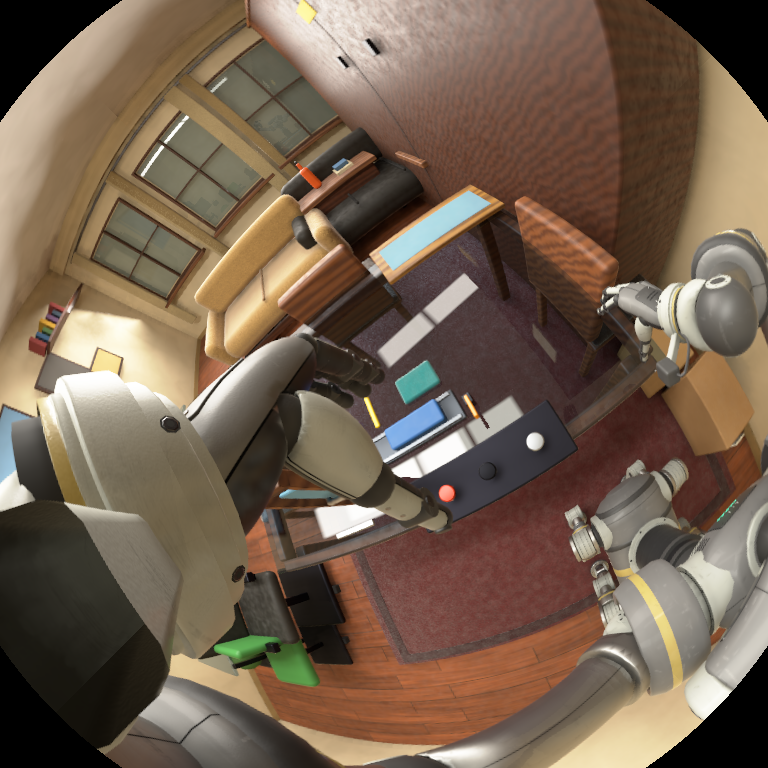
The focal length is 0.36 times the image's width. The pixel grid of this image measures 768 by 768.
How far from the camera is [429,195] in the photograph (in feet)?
6.42

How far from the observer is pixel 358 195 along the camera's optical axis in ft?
6.58

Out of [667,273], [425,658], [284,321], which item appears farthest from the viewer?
[284,321]

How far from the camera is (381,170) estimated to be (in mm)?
1995

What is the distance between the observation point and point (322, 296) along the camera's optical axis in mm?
1193

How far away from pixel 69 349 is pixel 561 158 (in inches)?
172.50

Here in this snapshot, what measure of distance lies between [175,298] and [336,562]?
4.05 m

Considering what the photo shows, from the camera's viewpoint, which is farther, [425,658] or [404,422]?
[425,658]

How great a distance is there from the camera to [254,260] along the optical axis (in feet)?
7.46

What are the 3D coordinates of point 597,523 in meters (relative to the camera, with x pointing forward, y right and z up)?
(0.624, 0.672, -0.439)

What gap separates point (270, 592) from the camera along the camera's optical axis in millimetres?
1169

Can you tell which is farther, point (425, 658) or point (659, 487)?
point (425, 658)

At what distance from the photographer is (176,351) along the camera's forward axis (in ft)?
11.23

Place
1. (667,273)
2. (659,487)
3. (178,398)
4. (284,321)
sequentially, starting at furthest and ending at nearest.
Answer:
(178,398) → (284,321) → (667,273) → (659,487)

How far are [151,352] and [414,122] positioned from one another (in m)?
4.06

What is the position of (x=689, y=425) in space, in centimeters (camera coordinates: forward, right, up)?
(74.4, 145.1, -19.7)

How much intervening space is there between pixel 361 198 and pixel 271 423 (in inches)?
96.31

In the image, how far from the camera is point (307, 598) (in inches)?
58.54

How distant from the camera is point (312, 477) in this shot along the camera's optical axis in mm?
79

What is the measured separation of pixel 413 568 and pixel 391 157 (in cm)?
309.6

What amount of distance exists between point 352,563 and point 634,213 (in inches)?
86.01

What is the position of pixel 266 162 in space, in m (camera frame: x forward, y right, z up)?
(2.279, -1.332, 2.511)

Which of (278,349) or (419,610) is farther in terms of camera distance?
(419,610)
